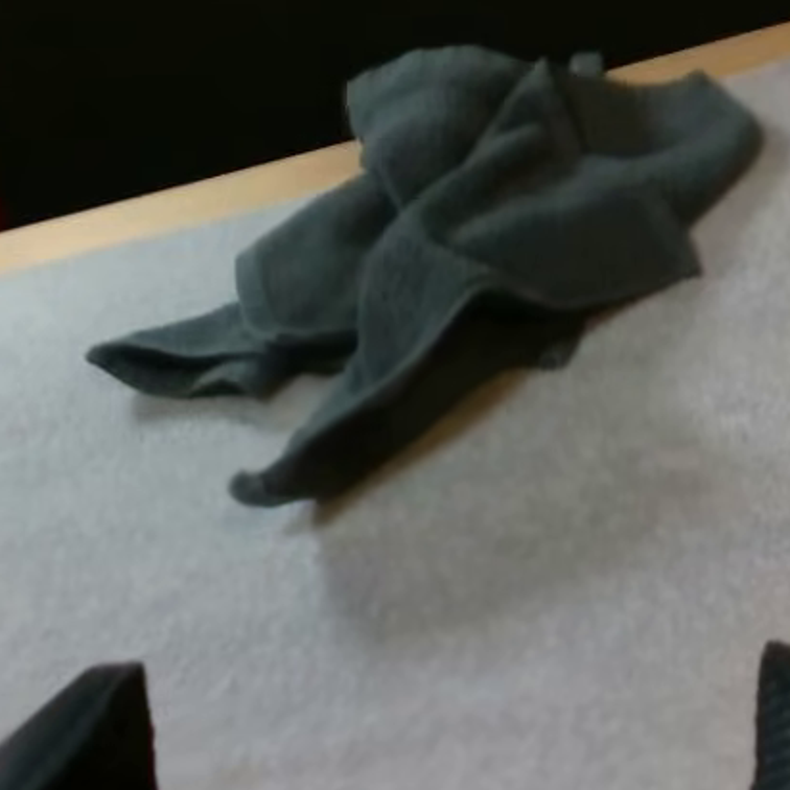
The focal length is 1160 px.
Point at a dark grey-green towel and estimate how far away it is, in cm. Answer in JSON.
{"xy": [528, 196], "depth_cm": 48.4}
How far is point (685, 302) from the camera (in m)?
0.480
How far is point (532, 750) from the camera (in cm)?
37.3
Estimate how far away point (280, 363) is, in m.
0.529
